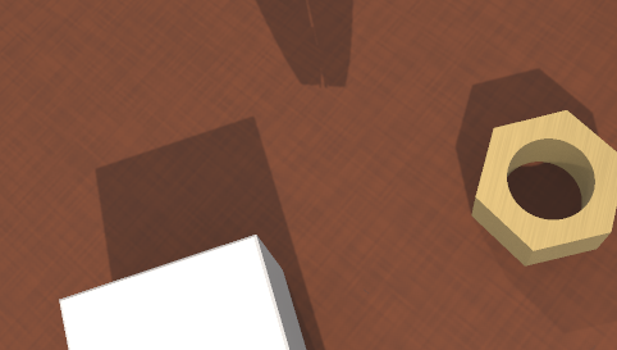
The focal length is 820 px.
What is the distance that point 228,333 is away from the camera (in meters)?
0.209

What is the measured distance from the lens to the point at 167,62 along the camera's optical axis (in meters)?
0.290

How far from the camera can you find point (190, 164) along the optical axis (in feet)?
0.906

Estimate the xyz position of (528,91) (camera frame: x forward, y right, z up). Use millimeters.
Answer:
(269, 72, 27)

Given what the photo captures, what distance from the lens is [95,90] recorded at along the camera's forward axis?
0.290 m

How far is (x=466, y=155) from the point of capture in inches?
10.43

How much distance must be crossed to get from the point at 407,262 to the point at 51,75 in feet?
0.469

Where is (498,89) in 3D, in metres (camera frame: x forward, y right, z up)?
(0.271, 0.063, 0.028)

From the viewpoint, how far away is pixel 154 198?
274 mm

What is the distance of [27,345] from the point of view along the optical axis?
264 mm

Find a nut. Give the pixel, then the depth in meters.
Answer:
(567, 154), 0.248 meters

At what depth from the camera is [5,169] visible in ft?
0.933
